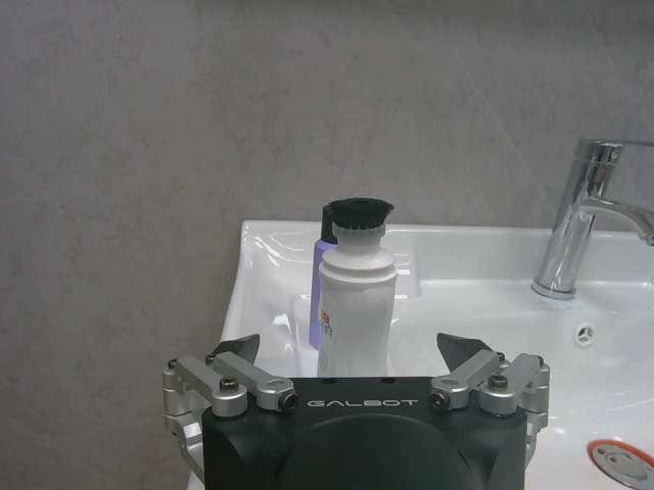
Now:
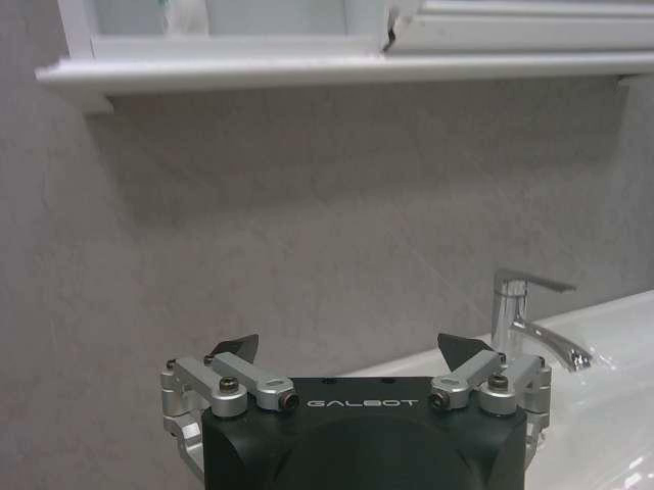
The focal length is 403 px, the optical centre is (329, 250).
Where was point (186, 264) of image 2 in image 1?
[244, 54]
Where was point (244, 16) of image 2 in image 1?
out of view
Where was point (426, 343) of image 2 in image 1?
[480, 219]
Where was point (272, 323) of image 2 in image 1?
[319, 144]
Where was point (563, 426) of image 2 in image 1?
[617, 328]
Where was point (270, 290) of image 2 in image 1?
[324, 106]
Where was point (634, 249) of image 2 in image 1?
out of view
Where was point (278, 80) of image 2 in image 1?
out of view
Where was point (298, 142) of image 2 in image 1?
out of view
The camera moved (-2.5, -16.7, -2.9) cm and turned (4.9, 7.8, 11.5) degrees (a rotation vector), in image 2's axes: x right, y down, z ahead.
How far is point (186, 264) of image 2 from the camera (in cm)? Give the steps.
Same point in image 1: (244, 54)
Lens distortion: small
With the camera's turn undone = (244, 54) rotated by (-4.9, -7.8, -11.5) degrees = (154, 113)
Parallax in y = 113 - 264 = -151 px
Pixels from centre = 113 - 250 = -137 px
Depth = (focal length * move down - pixels from centre * move ahead) / parallax = (403 * (-16.7) - (-137) * (-2.9)) / (-151) = (-6730.1 - 397.3) / (-151) = -7127.4 / (-151) = 47.2 cm
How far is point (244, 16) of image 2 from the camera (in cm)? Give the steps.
Same point in image 1: out of view, so can't triangulate
Depth ~ 44.1 cm
